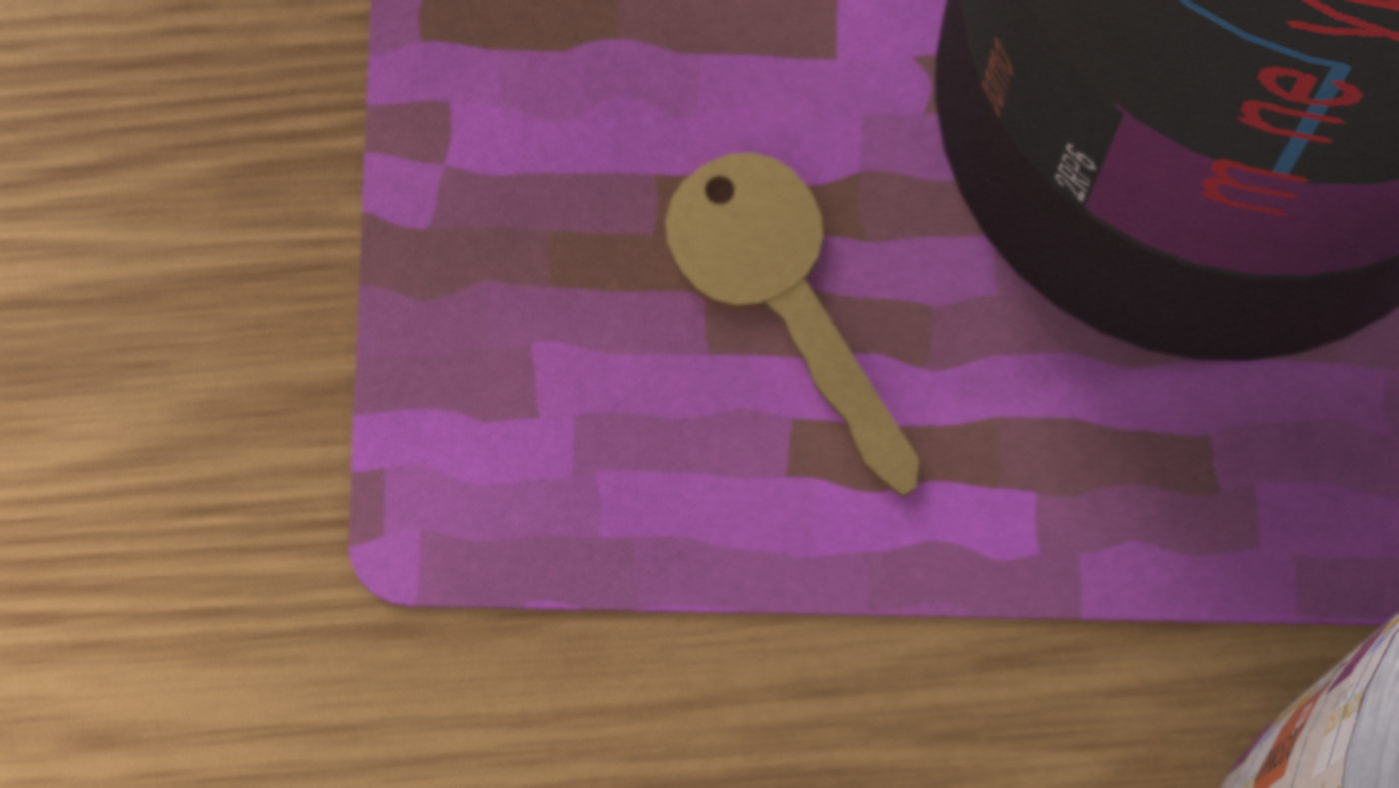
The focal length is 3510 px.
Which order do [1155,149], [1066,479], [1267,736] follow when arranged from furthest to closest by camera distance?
[1066,479] > [1267,736] > [1155,149]

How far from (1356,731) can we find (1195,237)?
8.5 cm

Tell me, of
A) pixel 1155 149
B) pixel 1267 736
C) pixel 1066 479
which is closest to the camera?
pixel 1155 149

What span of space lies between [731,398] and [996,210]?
0.138ft

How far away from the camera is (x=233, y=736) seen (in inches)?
17.60

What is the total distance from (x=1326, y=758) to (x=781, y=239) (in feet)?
0.429

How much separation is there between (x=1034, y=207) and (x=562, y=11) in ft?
0.245

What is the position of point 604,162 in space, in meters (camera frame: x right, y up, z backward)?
(-0.013, 0.031, -0.464)

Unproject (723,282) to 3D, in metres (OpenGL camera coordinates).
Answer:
(0.003, 0.015, -0.458)

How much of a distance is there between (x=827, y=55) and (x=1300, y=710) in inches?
4.70

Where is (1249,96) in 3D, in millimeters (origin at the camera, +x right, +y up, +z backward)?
(57, 31, -362)

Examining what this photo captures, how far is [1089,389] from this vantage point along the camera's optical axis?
0.458 meters

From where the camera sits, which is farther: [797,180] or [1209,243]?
[797,180]

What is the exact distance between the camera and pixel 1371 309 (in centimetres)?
44.8

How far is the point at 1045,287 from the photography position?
1.500ft

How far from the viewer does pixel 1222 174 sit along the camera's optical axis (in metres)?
0.386

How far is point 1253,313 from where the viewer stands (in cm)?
43.6

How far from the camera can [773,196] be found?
1.511 ft

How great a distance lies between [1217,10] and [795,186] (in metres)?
0.122

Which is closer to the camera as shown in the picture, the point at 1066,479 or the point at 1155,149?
the point at 1155,149

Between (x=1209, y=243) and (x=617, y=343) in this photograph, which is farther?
(x=617, y=343)

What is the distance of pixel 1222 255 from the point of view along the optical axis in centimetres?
41.3

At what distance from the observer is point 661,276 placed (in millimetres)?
461
